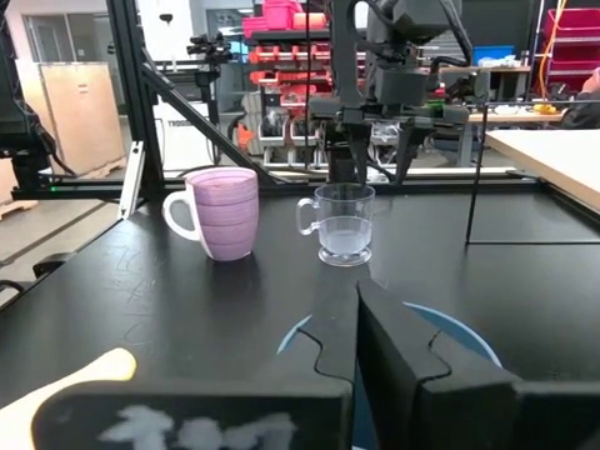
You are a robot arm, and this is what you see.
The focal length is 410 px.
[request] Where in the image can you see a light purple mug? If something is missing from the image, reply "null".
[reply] x=225, y=215
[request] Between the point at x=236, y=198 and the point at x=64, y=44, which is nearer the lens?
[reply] point at x=236, y=198
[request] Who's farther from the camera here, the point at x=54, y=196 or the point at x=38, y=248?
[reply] point at x=38, y=248
